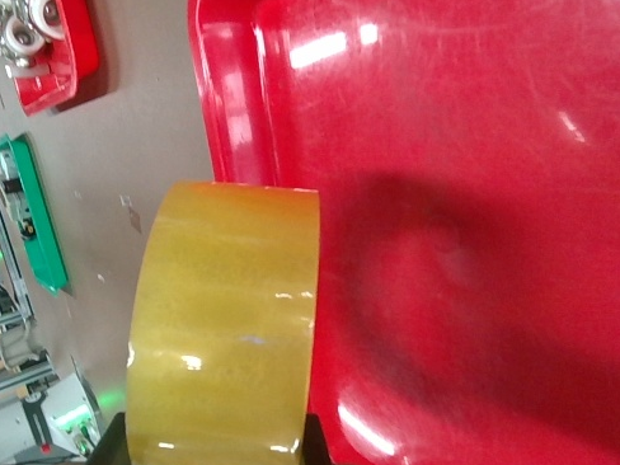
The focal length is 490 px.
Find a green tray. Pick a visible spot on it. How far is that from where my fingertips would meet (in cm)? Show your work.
Where the fingertips would meet: pixel (219, 440), depth: about 16.4 cm
Green tray: pixel (50, 259), depth: about 97.0 cm
Forward = object depth - fingertip depth = 97.0 - 16.4 = 80.6 cm
Right of the fingertips: about -38.9 cm
Down from the fingertips: about -6.3 cm
Distance = sqrt(forward^2 + right^2 + down^2) = sqrt(80.6^2 + (-38.9)^2 + (-6.3)^2) = 89.7 cm
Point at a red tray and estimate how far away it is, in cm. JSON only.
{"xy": [461, 99], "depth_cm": 17.5}
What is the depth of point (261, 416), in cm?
11.7
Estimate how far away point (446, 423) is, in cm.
22.8
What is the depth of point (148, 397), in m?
0.121
